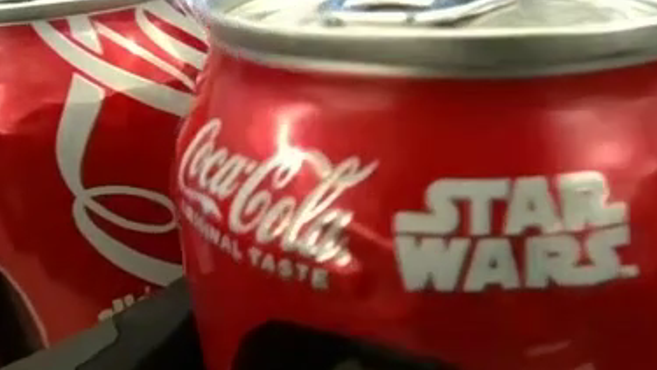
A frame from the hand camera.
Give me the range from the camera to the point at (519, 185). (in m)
0.050 meters
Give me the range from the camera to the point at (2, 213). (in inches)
3.7 inches
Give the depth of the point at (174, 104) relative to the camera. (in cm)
9.8 centimeters
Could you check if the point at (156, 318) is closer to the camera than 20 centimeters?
Yes
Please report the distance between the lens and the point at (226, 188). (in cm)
6.1 centimeters
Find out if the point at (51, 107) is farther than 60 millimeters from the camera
Yes
